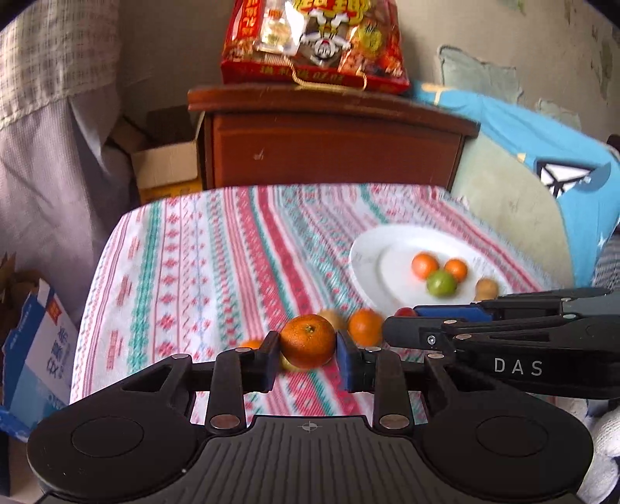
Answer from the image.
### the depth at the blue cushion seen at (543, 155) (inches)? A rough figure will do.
Approximately 13 inches.

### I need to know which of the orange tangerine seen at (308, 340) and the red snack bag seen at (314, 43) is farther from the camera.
The red snack bag.

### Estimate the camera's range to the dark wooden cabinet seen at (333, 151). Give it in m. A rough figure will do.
Approximately 0.41 meters.

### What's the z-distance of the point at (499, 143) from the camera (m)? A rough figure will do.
Approximately 0.40 meters.

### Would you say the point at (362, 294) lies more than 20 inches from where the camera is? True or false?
False.

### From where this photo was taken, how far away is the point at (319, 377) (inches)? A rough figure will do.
Approximately 8 inches.

